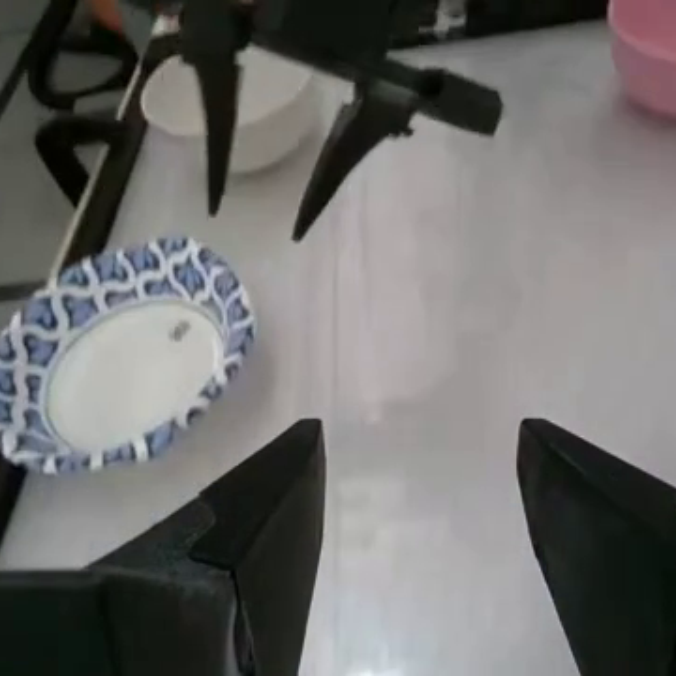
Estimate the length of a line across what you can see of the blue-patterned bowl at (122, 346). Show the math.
True size ~ 18.4 cm
Opposite edges: (10, 461), (216, 255)
Size in pixels = sqrt((216 - 10)**2 + (461 - 255)**2) = 291 px
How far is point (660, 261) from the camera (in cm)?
42.3
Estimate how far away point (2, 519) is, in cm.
38.5
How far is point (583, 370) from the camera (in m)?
0.384
